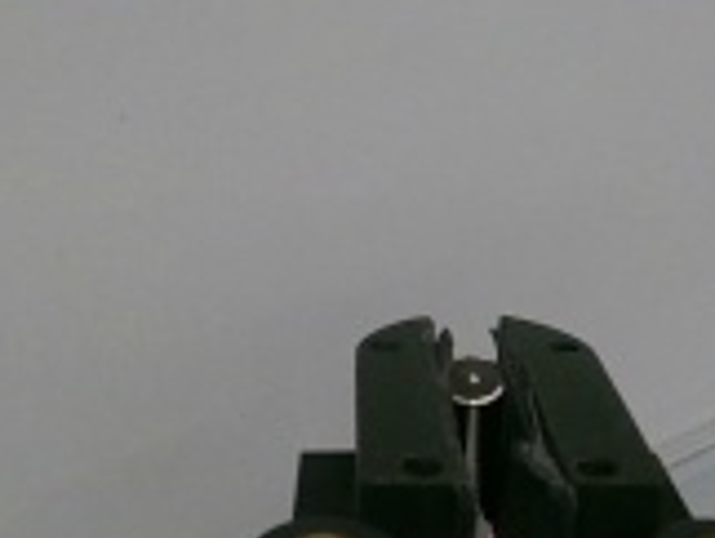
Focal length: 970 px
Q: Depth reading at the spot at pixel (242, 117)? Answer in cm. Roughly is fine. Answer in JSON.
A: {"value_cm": 24}
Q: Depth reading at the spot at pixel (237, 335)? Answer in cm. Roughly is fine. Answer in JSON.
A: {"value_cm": 19}
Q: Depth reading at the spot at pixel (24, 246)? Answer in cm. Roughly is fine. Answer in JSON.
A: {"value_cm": 21}
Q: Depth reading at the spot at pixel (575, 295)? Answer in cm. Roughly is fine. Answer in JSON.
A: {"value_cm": 19}
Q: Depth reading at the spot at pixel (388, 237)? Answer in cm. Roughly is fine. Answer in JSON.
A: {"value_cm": 20}
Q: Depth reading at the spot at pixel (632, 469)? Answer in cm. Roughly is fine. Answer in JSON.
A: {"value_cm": 8}
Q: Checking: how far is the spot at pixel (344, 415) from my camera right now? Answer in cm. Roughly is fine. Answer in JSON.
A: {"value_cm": 17}
